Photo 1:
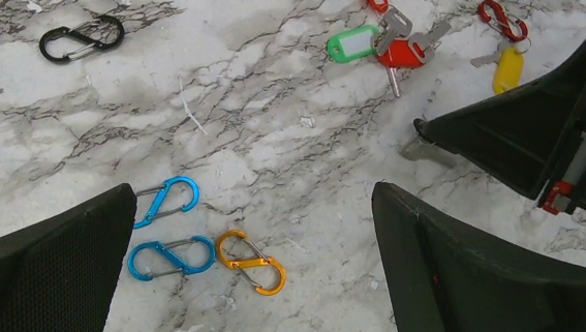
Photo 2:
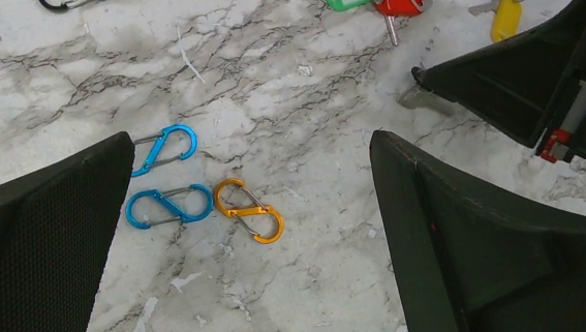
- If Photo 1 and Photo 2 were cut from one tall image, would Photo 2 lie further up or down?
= down
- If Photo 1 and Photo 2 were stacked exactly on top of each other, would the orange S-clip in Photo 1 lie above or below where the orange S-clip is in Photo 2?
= below
